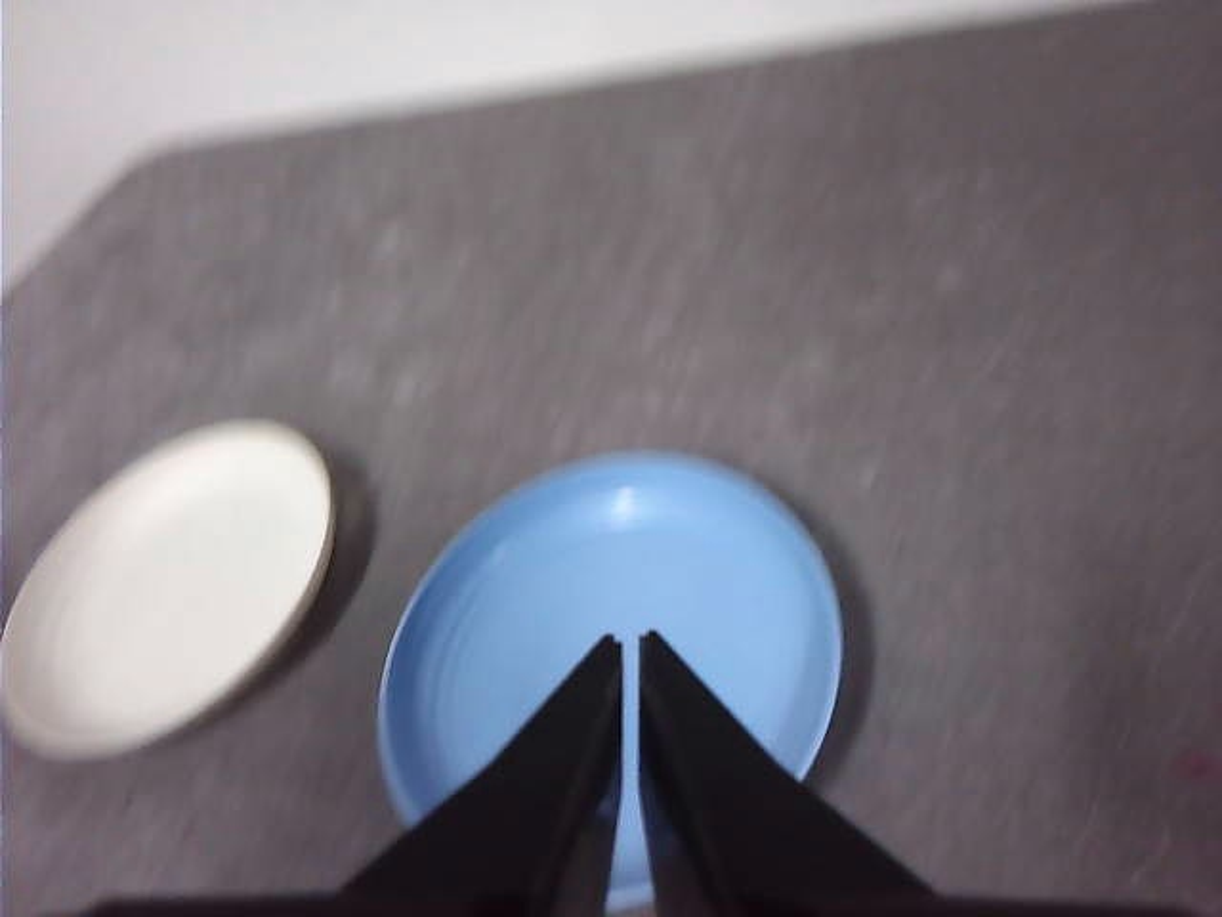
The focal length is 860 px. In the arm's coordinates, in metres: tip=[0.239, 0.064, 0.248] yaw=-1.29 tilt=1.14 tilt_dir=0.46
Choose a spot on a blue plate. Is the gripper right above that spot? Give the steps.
Blue plate: at (631, 543)
Where the gripper would land: below the picture
Gap right in the picture ≈ -0.076 m
Gap up in the picture ≈ 0.185 m
Picture right, in the arm's axes = (cos(yaw), sin(yaw)) = (cos(-1.29), sin(-1.29)) = (0.277, -0.961)
Picture up, in the arm's axes = (-sin(yaw), cos(yaw)) = (0.961, 0.277)
Move = gap right * picture right + gap up * picture up = -0.076 * (0.277, -0.961) + 0.185 * (0.961, 0.277) = (0.157, 0.124) m
New position = tip + move = (0.239, 0.064) + (0.157, 0.124) = (0.396, 0.188) m
Distance to move = sqrt(0.157^2 + 0.124^2) = 0.200 m
Lined up (within 0.02 m)? 0.200 >= 0.02, so no
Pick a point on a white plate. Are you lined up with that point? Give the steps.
White plate: at (184, 572)
Where the gripper would land: below the picture
Gap right in the picture ≈ -0.340 m
Gap up in the picture ≈ 0.220 m
Picture right, in the arm's axes = (cos(yaw), sin(yaw)) = (cos(-1.29), sin(-1.29)) = (0.277, -0.961)
Picture up, in the arm's axes = (-sin(yaw), cos(yaw)) = (0.961, 0.277)
Move = gap right * picture right + gap up * picture up = -0.340 * (0.277, -0.961) + 0.220 * (0.961, 0.277) = (0.117, 0.388) m
New position = tip + move = (0.239, 0.064) + (0.117, 0.388) = (0.356, 0.452) m
Distance to move = sqrt(0.117^2 + 0.388^2) = 0.405 m
Lined up (within 0.02 m)? 0.405 >= 0.02, so no
